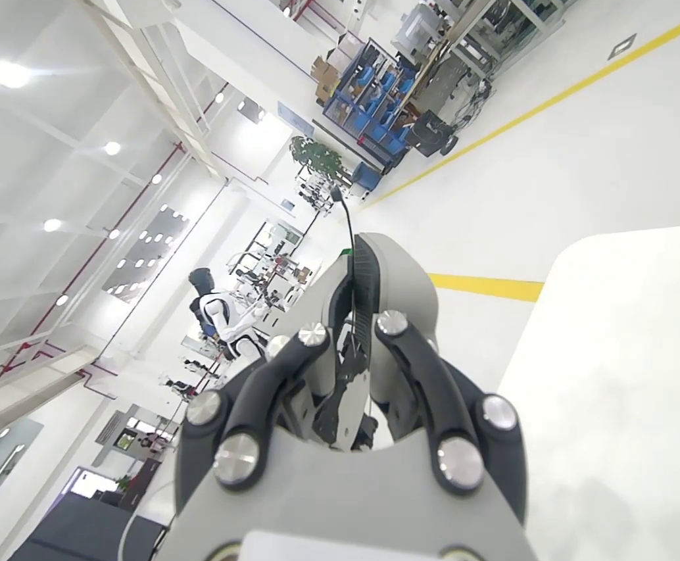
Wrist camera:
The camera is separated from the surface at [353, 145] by 4.6 meters.
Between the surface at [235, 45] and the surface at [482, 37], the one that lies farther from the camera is the surface at [235, 45].
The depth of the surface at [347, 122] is 4.3 meters.
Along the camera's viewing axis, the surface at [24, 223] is 4.5 meters out.
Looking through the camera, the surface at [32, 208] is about 4.4 meters away.
